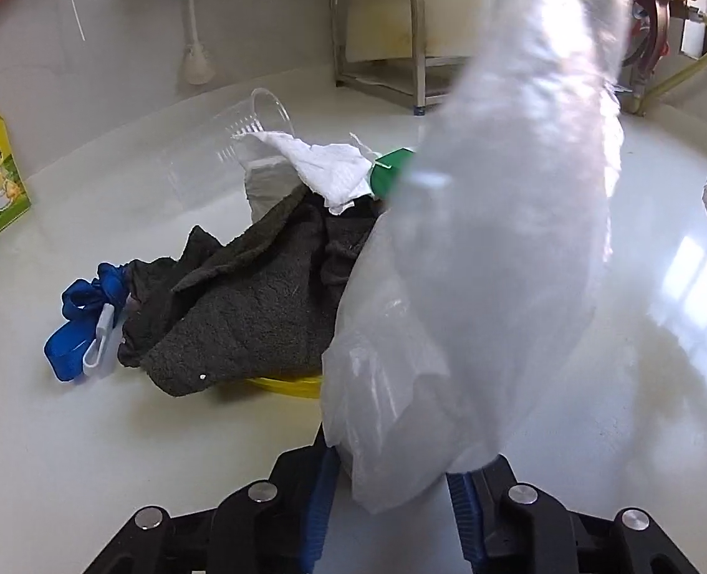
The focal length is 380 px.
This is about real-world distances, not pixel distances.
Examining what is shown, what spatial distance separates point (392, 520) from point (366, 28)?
20.19 inches

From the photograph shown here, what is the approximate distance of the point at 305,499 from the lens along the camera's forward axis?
2.96 inches

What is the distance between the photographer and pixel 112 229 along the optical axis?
27.6cm

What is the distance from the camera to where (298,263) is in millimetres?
148

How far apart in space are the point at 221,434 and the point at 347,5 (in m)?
0.539

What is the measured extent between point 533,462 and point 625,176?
29.3 cm

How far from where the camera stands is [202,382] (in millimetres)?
121

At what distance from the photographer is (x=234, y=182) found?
28.0 cm

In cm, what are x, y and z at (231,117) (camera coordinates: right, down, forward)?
(-9.5, -13.1, 26.4)

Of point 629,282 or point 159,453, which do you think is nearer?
point 159,453

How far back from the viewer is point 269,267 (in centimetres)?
14.5

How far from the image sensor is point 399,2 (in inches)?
12.94

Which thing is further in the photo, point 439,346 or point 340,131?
point 340,131

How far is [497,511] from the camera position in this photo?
0.223 feet

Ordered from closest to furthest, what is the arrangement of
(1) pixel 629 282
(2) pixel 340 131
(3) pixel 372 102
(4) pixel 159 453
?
(4) pixel 159 453 → (1) pixel 629 282 → (2) pixel 340 131 → (3) pixel 372 102

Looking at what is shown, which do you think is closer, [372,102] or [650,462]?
[650,462]

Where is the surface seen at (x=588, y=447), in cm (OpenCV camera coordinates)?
(8.5, 5.7, 11.1)

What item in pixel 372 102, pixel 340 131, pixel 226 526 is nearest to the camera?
pixel 226 526

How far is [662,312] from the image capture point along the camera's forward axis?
6.04 inches

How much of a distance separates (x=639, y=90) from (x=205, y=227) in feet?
2.004

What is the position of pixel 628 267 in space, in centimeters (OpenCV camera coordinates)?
(15.9, -1.5, 18.1)

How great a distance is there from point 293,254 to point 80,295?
0.390 ft

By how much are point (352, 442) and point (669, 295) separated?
19.6 cm
